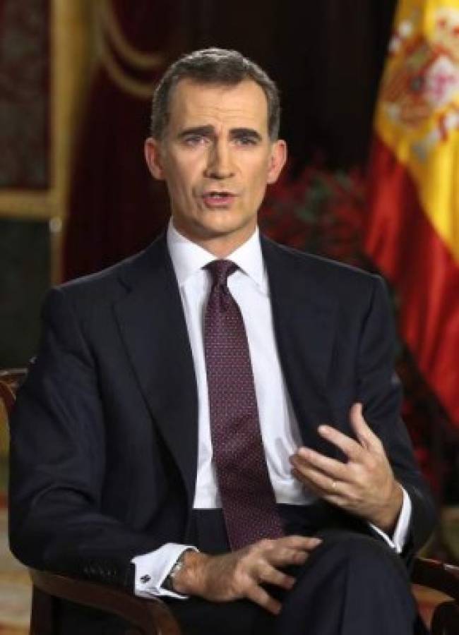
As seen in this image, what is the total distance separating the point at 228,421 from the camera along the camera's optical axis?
541cm

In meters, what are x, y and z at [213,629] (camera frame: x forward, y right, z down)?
(5.00, -0.03, 0.54)

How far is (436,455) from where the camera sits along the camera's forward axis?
35.0 feet

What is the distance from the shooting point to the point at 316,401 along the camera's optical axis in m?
5.46

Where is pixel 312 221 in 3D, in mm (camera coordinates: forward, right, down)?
(11414, 325, -375)

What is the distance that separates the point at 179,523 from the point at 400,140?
4785 millimetres

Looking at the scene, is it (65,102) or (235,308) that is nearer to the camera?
(235,308)

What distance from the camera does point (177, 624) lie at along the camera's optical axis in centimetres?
461

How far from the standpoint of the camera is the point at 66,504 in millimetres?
5113

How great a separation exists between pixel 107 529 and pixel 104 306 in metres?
0.60

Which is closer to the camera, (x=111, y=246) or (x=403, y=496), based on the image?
(x=403, y=496)

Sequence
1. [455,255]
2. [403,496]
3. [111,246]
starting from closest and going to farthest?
[403,496]
[455,255]
[111,246]

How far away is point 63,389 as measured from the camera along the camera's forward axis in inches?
207

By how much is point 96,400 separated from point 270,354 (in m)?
0.44

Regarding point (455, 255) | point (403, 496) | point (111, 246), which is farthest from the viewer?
point (111, 246)

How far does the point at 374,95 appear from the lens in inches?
501

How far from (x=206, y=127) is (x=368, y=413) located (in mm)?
622

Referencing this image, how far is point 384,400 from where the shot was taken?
18.2 feet

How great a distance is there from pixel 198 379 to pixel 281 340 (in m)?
0.19

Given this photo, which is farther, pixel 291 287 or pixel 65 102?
pixel 65 102

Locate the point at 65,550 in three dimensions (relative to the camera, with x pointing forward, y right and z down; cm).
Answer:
(505, -28, 40)

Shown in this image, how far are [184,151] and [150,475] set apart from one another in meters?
0.64

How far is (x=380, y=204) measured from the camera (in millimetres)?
10047
